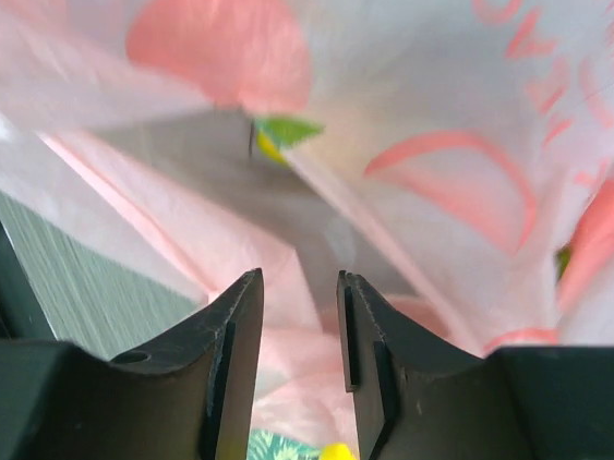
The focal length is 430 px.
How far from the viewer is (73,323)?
31.2cm

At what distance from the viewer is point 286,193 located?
0.284 meters

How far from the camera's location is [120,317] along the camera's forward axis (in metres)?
0.311

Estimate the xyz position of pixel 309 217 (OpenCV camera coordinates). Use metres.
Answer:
(0.001, -0.008, 0.287)

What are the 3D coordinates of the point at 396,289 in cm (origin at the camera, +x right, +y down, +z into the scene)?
(6.0, 4.0, 28.5)

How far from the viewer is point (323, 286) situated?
0.294 meters

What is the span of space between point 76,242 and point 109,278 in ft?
0.111

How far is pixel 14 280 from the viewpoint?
313 millimetres

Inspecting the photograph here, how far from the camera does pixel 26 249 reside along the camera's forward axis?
11.91 inches

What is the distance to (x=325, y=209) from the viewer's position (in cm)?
28.6

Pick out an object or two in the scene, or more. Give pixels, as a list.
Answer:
- bag (418, 134)

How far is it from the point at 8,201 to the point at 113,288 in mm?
94

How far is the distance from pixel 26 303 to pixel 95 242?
0.079 meters

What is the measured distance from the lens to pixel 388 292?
0.942 feet

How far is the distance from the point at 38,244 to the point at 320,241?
200mm
